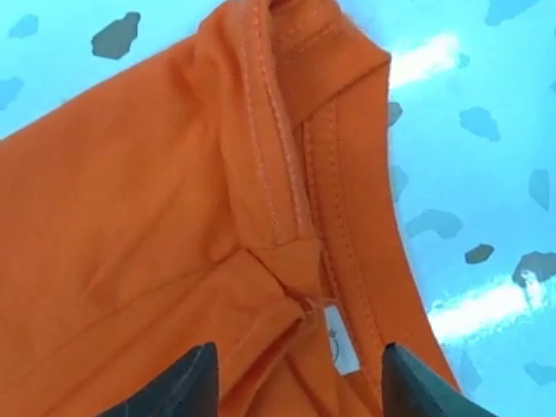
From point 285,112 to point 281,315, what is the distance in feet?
0.198

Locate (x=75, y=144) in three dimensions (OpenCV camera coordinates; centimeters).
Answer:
(-6.7, -2.1, 21.5)

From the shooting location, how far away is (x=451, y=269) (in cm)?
21.9

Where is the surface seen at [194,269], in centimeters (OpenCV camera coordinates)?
(-2.8, 2.0, 21.0)

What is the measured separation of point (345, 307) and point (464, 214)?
52 millimetres

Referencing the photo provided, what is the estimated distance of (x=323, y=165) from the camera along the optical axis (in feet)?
0.703

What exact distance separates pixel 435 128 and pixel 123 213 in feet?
0.356

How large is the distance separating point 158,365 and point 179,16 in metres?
0.116

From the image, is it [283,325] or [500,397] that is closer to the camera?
[283,325]

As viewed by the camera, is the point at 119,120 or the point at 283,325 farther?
the point at 119,120

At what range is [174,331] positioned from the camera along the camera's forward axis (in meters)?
0.208

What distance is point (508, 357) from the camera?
220 mm

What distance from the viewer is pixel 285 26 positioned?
19.9 cm

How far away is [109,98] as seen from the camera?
0.214 metres

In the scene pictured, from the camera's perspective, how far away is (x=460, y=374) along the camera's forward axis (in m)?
0.221

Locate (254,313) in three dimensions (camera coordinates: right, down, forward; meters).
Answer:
(-0.007, 0.033, 0.196)

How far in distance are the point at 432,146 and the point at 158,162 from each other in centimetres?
9.2

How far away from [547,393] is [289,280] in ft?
0.358

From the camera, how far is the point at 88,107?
21.5cm

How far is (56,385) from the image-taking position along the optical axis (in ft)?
0.698

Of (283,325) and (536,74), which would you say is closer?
(283,325)
